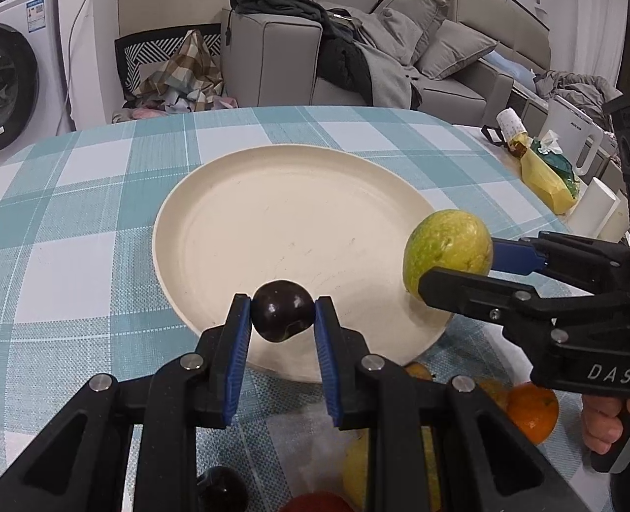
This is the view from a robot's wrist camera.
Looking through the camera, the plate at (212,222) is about 0.195 m away.
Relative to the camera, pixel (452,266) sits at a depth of 0.134 m.
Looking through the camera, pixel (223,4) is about 0.983 m away.
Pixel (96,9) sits 0.501 m from the camera.
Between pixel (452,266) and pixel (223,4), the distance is 1.509 m.
